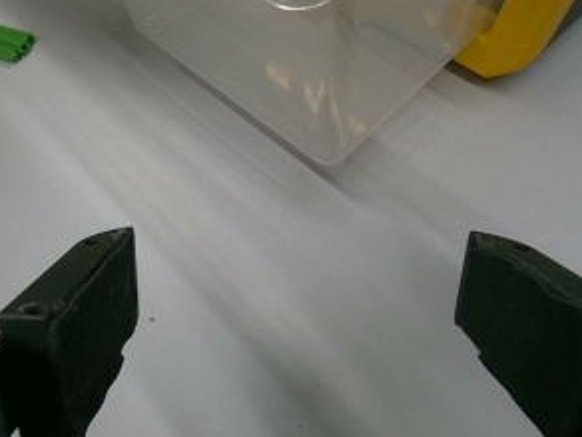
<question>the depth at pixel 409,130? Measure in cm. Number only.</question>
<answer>18.2</answer>
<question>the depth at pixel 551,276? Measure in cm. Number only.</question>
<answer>7.7</answer>
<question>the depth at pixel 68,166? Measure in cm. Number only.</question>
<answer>17.5</answer>
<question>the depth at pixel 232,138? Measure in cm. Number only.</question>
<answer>18.0</answer>
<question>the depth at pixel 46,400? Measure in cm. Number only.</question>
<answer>5.9</answer>
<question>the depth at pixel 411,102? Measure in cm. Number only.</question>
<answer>18.9</answer>
